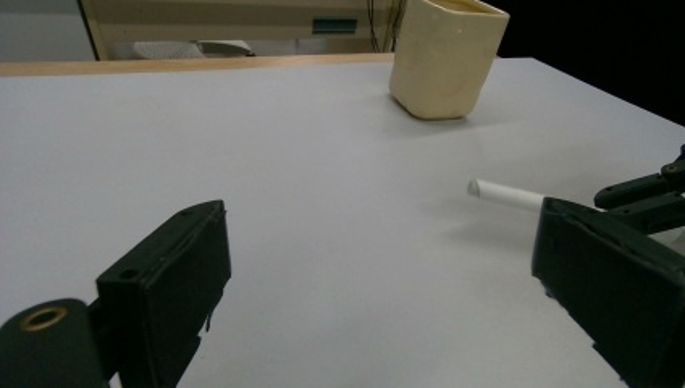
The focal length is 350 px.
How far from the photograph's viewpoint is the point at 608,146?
391mm

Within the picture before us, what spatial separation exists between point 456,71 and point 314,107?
0.145 metres

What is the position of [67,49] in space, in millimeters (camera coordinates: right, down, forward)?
(-854, -448, 1079)

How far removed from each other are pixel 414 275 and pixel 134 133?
0.246 meters

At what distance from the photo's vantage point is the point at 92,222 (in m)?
0.207

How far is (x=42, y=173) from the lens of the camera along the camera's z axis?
9.17 inches

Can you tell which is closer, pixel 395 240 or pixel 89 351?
pixel 89 351

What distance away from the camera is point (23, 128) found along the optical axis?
0.884ft

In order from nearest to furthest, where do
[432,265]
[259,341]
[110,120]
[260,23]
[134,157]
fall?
[259,341] → [432,265] → [134,157] → [110,120] → [260,23]

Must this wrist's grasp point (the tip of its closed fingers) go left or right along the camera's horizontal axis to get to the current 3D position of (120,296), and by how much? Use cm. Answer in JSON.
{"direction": "left", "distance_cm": 4.8}

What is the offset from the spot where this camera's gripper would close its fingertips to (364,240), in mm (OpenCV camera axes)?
(4, 24, 114)

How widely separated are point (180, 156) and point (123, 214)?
70mm

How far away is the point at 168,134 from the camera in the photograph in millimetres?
290

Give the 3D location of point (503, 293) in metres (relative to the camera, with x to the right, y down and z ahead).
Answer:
(0.097, 0.060, 0.208)

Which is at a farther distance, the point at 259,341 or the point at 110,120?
the point at 110,120

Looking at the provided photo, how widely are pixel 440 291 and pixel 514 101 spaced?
14.19 inches

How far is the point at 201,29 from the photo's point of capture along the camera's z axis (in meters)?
1.324

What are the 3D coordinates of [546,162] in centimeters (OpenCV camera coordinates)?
(20.2, -3.0, 34.3)

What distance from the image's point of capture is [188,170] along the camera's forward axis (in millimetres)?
257

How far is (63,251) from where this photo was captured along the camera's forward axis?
0.189 meters

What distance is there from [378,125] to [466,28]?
11.6cm

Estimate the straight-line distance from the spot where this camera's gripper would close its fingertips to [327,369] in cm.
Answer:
8.9

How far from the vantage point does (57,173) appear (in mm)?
235

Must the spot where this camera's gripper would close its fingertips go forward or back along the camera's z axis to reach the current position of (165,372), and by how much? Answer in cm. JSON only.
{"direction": "back", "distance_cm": 4.8}

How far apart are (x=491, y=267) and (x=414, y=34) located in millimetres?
233

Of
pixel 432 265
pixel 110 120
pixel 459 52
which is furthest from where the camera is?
pixel 459 52

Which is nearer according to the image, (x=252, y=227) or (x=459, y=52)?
(x=252, y=227)
